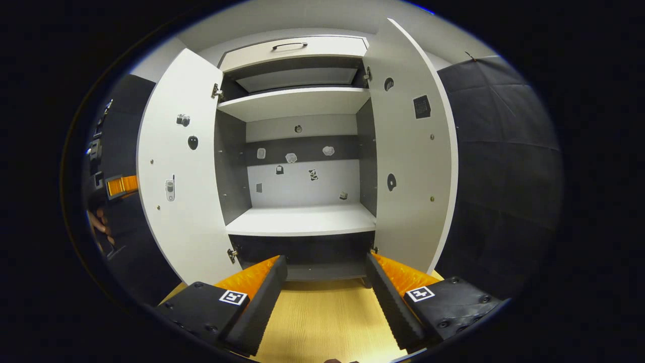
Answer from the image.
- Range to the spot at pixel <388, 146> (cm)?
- 32.4 cm
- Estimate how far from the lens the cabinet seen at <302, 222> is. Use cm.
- 47.9 cm
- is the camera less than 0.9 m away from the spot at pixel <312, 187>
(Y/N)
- Y
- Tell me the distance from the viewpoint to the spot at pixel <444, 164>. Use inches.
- 6.3 in
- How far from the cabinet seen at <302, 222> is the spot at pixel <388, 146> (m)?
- 0.341 m
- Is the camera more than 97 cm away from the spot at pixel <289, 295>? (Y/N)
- N
